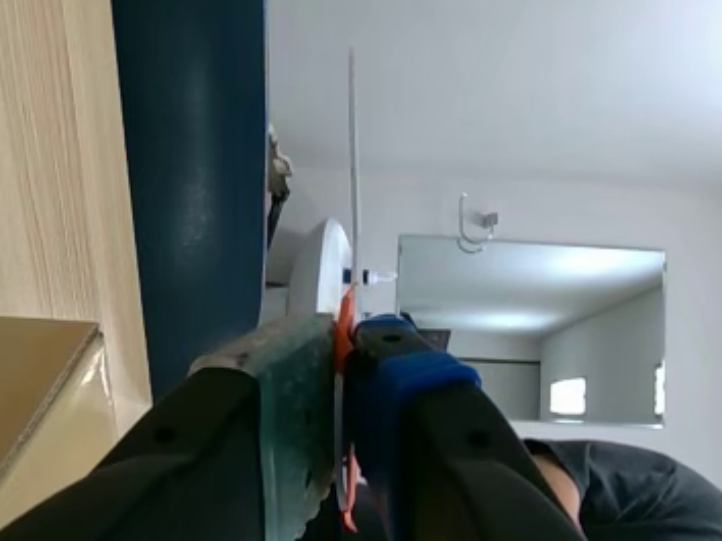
Depth to pixel (90, 180), please. 48.1 cm
Which is closer to the camera if you compare pixel (43, 133) and pixel (408, 284)? pixel (43, 133)
What's the z-distance of pixel (400, 21) from the camera? 184.0 cm
